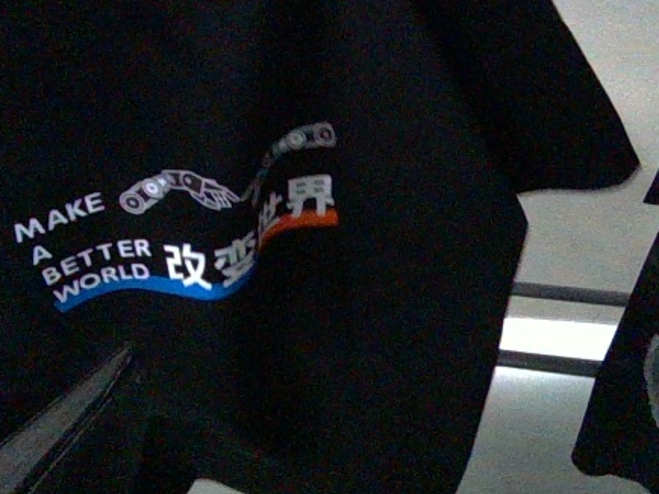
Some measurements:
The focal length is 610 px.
How far from the camera would you say pixel (302,228) is? [m]
0.412

How far from the camera would you say pixel (243,249) is? [m]
0.400

How far from the camera would you say pixel (102,252) is? [m]
0.405

